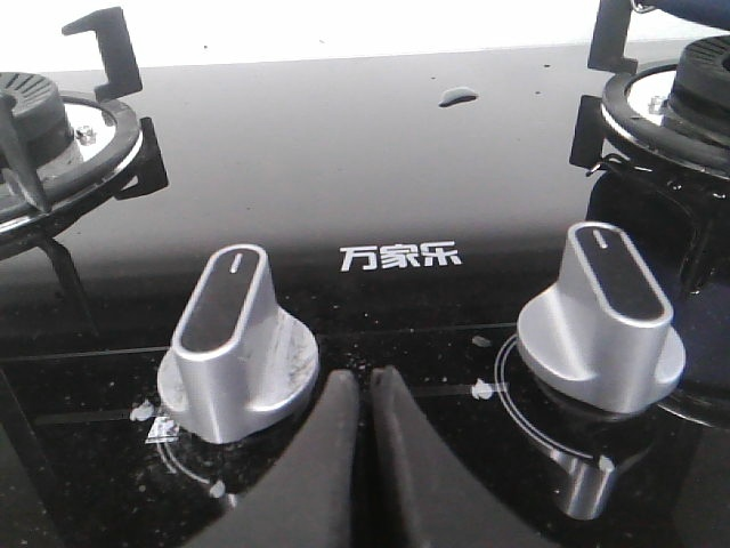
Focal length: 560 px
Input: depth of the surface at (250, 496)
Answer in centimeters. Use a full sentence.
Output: The z-distance from the camera to the surface at (250, 496) is 7.0 centimeters.
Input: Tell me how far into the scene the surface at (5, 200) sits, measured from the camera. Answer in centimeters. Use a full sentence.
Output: In camera coordinates, the surface at (5, 200) has a depth of 25.2 centimeters.
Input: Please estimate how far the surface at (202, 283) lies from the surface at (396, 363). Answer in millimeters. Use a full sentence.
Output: The estimated distance from the surface at (396, 363) to the surface at (202, 283) is 67 millimeters.
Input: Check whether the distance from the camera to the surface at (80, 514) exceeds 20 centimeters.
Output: No.
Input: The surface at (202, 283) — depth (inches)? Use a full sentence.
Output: The depth of the surface at (202, 283) is 5.7 inches.
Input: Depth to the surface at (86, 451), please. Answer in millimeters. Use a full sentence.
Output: Looking through the camera, the surface at (86, 451) is about 156 millimeters away.
